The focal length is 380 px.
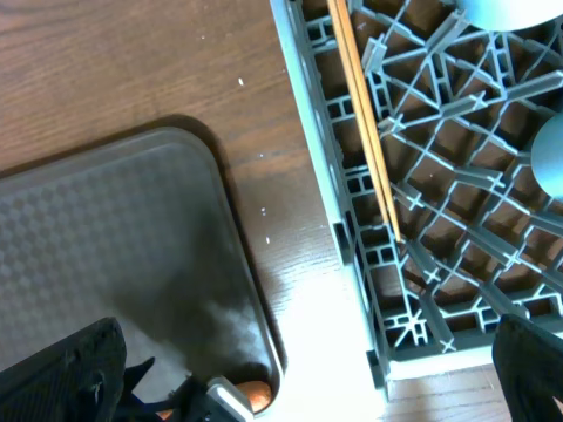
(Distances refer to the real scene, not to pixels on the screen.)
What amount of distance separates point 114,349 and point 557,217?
0.316 metres

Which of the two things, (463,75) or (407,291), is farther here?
(407,291)

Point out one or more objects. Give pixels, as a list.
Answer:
- small light blue bowl (515, 9)

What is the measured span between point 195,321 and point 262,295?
76 mm

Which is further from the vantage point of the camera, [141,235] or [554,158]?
[141,235]

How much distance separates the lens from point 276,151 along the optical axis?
0.355m

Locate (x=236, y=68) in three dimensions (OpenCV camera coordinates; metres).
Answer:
(-0.041, -0.130, 0.349)

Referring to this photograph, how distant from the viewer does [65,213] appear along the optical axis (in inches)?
15.78

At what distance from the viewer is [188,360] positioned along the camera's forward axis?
0.404m

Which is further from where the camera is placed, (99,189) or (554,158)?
(99,189)

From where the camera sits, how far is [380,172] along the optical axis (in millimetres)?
317

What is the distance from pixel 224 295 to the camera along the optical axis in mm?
385

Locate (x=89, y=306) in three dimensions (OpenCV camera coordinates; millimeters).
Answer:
(-203, 102, 413)

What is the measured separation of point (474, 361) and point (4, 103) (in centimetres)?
51.4

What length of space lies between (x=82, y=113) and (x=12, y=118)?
79 millimetres

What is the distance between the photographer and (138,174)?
380 millimetres

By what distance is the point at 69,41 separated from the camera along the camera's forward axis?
372 mm

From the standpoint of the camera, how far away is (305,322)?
1.238 feet
